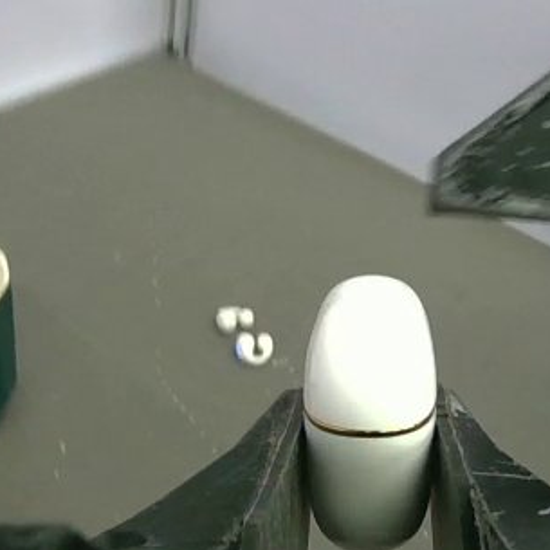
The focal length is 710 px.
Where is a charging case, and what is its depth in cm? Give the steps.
Pixel: (368, 361)
Endpoints: (303, 413), (435, 413)
Span in pixels = 435 − 303 = 132 px
Physical span ≈ 2.2 cm
Depth = focal length × physical span ÷ span in pixels = 710 × 2.2 ÷ 132 = 11.8 cm
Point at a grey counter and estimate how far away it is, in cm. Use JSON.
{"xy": [105, 172], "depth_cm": 64.6}
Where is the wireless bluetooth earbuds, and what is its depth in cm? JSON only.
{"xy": [255, 352], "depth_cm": 52.4}
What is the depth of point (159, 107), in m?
0.753
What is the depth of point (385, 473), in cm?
11.4
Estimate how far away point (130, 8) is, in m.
0.807
